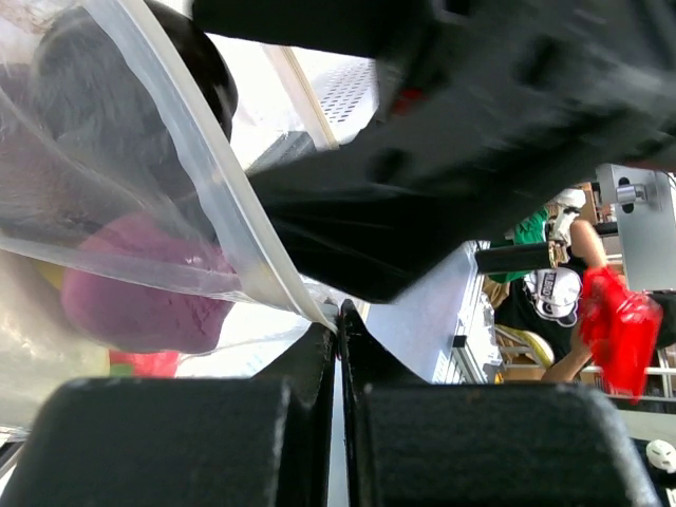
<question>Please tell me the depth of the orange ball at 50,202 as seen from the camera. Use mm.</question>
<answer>The camera can't see the orange ball from here.</answer>
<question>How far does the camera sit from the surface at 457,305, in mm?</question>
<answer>~898 mm</answer>
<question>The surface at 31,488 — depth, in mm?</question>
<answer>~30 mm</answer>
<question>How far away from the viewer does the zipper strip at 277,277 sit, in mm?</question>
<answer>~115 mm</answer>
